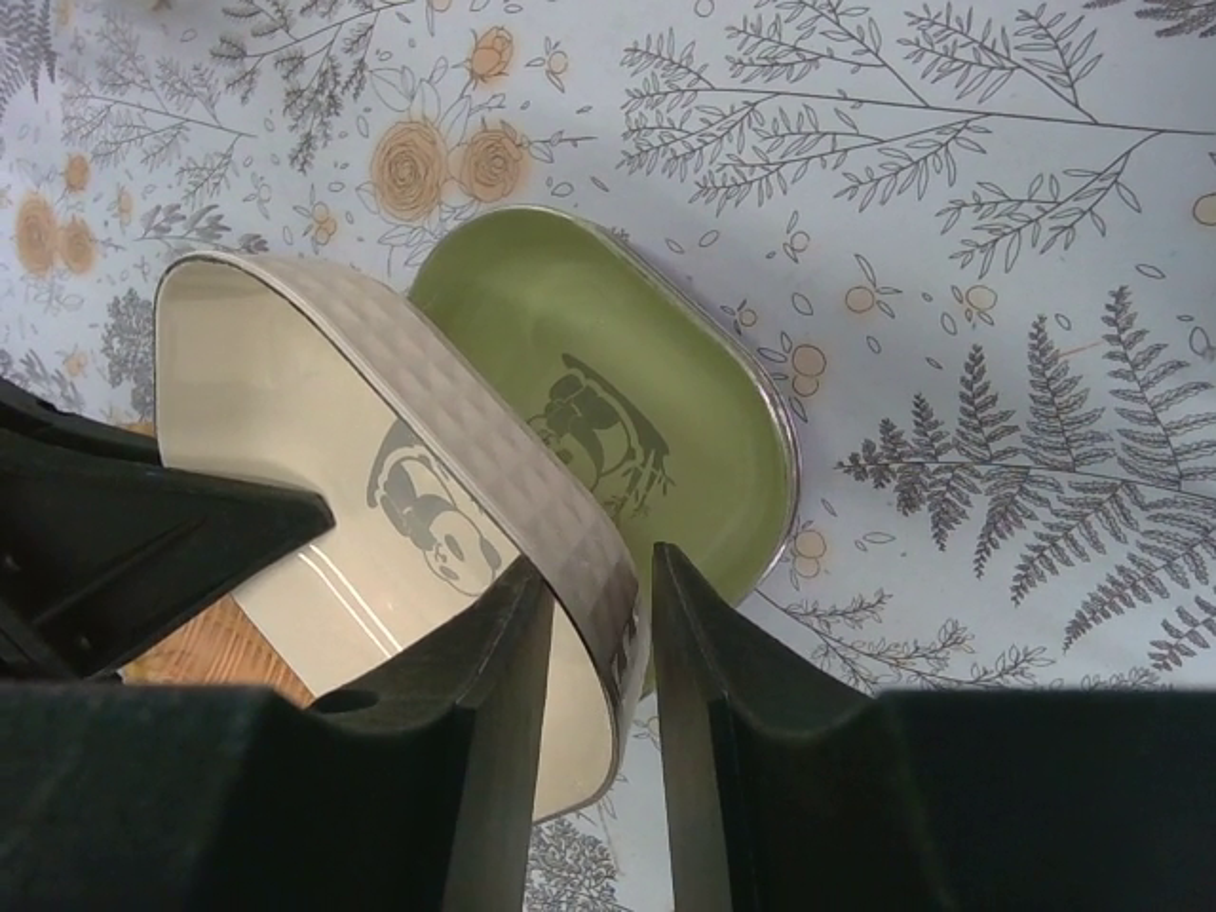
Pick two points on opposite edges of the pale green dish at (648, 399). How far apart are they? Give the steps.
Real size ≈ 13.2 cm
Edge pixels: (490, 215), (770, 565)
Apparent size = √((770 - 490)² + (565 - 215)²) = 448 px
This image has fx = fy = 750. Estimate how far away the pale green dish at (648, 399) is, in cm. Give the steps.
Depth = focal length · real size / apparent size = 750 · 13.2 / 448 = 22.1 cm
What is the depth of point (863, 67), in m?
0.22
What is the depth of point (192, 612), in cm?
21.7
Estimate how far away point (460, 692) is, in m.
0.08
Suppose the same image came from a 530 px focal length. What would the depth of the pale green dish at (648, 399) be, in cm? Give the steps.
Depth = focal length · real size / apparent size = 530 · 13.2 / 448 = 15.6 cm
